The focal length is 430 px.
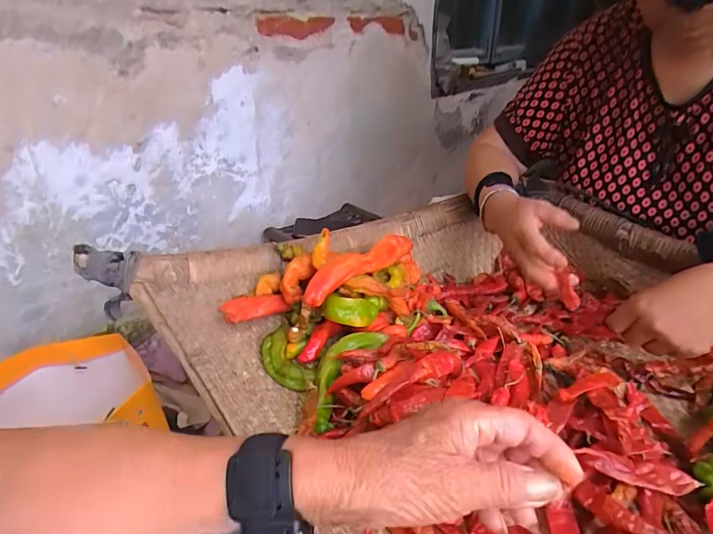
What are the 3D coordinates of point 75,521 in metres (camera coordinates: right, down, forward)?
(-0.149, 0.134, 0.229)

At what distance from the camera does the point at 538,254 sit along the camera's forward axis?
17.63 inches

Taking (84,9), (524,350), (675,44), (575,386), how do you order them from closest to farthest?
1. (575,386)
2. (524,350)
3. (675,44)
4. (84,9)

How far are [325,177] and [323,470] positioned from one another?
892 millimetres

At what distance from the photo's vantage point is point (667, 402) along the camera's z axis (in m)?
0.44

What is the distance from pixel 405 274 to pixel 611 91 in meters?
0.39

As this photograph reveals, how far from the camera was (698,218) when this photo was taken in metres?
0.56

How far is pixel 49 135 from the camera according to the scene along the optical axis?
63.6cm

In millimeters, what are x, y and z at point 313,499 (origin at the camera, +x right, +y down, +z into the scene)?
(-23, 120, 224)

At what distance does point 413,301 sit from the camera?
0.56 m

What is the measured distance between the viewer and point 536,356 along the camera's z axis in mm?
442

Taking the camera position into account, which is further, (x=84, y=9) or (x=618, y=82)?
(x=84, y=9)

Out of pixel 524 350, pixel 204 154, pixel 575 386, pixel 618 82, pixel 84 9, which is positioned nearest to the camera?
pixel 575 386

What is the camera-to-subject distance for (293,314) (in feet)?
1.66

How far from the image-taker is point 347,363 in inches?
16.58

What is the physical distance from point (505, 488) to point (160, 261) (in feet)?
1.42

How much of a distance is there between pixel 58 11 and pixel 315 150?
512 mm

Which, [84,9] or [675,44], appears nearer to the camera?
[675,44]

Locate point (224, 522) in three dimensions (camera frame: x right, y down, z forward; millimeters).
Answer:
(-73, 141, 238)

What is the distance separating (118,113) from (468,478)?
0.74m

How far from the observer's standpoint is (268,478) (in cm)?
22.3

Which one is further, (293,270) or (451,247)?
(451,247)

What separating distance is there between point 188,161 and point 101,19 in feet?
0.83
